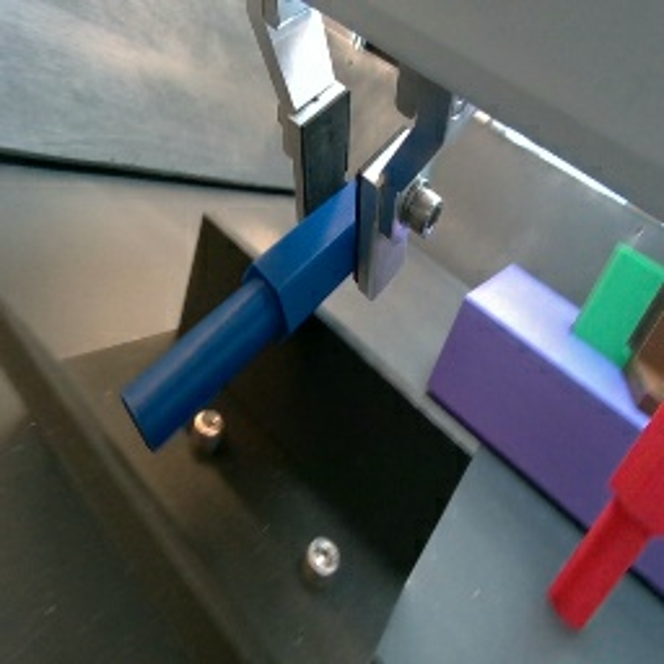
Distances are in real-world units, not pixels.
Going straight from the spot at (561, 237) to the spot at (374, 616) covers 46.6 centimeters.
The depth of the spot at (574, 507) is 21.8 centimeters.
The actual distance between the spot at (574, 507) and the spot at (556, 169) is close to 36.2 centimeters.
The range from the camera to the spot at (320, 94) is 13.2 centimeters.
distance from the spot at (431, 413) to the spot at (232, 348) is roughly 6.2 centimeters
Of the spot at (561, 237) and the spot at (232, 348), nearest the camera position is the spot at (232, 348).
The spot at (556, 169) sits 47.4 centimeters from the camera.
